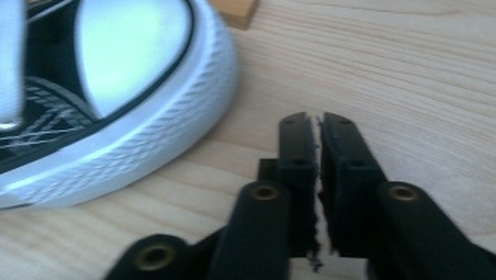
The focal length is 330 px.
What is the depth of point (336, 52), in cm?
16.7
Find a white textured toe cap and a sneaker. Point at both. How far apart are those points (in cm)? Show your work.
White textured toe cap: at (133, 20), depth ≈ 11.3 cm
Sneaker: at (100, 67), depth ≈ 10.7 cm
Gap across the image ≈ 1.9 cm
Depth gap = 11.3 - 10.7 = 0.6 cm
Straight-line distance = sqrt(gap across the image^2 + depth gap^2) = sqrt(1.9^2 + 0.6^2) = 2.0 cm
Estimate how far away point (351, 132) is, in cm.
9.5
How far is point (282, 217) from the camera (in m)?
0.066
